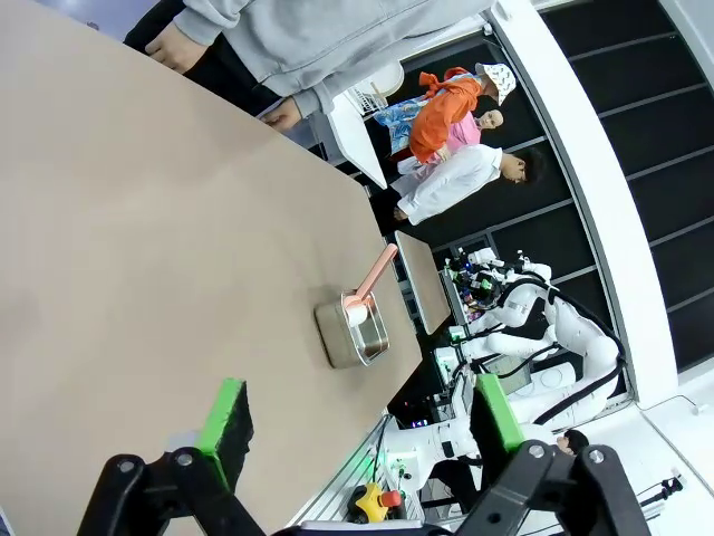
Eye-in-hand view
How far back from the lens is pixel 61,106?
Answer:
It's about 28.1 centimeters away.
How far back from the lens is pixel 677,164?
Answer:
It's about 351.0 centimeters away.
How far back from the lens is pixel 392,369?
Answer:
It's about 92.0 centimeters away.
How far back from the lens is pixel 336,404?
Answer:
It's about 60.6 centimeters away.
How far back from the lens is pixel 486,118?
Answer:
It's about 270.7 centimeters away.
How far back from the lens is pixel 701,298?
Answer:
It's about 345.8 centimeters away.
